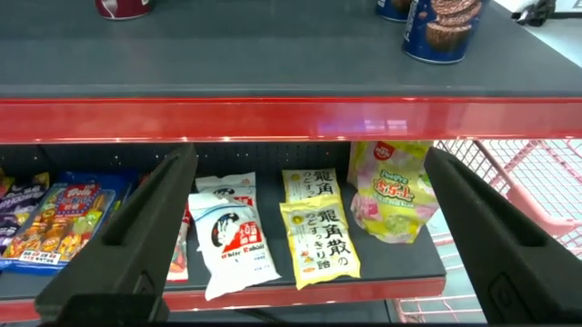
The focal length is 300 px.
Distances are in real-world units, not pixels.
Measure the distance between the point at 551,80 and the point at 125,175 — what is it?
710 mm

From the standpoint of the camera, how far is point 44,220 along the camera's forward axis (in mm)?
568

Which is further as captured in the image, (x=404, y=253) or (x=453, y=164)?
(x=404, y=253)

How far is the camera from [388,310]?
83.2 centimetres

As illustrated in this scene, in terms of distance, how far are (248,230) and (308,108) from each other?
33.5cm

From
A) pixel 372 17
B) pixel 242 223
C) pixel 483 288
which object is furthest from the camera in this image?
pixel 242 223

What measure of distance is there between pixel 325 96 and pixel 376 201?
33.7cm

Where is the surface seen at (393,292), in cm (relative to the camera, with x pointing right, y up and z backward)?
(18.7, -22.6, -54.3)

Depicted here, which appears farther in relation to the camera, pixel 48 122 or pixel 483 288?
pixel 48 122

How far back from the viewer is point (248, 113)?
0.253 m

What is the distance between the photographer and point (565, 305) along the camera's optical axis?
0.063 metres

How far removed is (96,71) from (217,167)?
413 mm

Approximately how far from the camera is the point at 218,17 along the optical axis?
380mm

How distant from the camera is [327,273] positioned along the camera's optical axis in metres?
0.516

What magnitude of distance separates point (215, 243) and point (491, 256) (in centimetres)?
49.7

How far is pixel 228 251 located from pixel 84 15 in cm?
39.7

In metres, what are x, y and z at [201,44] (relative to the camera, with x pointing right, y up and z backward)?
(-0.095, 0.133, -0.321)

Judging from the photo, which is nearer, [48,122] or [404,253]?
[48,122]

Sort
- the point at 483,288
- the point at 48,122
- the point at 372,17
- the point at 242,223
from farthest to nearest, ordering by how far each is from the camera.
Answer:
the point at 242,223, the point at 372,17, the point at 48,122, the point at 483,288

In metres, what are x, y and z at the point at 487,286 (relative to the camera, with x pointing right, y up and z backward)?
(0.059, -0.035, -0.089)

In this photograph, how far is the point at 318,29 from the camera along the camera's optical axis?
353 millimetres

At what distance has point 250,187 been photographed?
0.647 meters

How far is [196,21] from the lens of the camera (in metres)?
0.369
